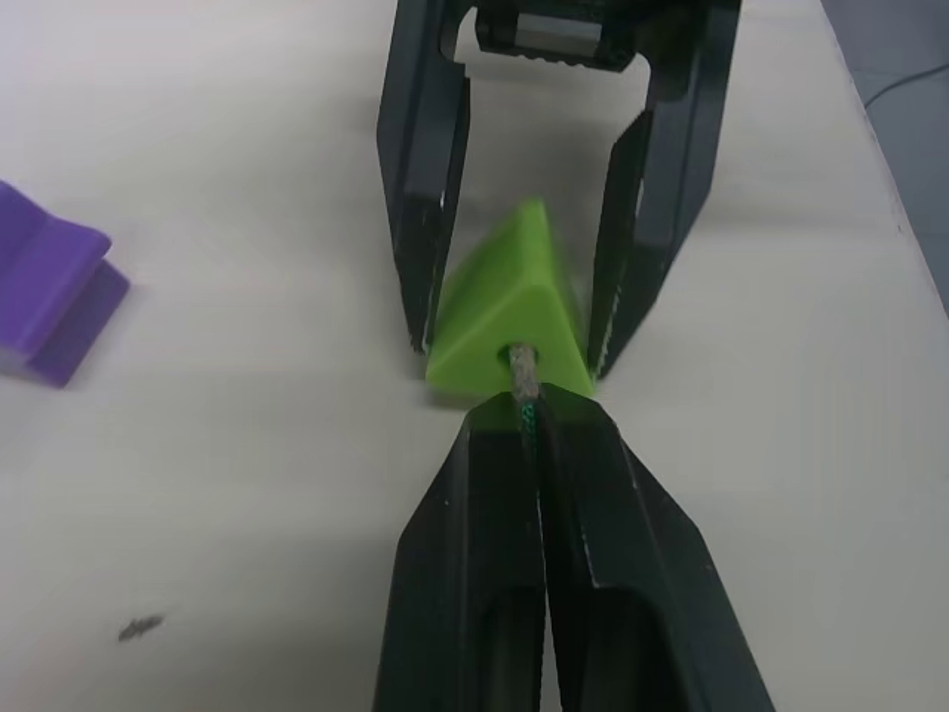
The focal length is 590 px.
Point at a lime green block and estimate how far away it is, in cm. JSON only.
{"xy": [509, 295], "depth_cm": 9.9}
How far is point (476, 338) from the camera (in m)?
0.10
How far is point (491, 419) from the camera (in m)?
0.08
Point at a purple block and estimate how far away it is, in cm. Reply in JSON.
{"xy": [61, 292], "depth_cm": 10.7}
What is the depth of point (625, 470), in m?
0.07
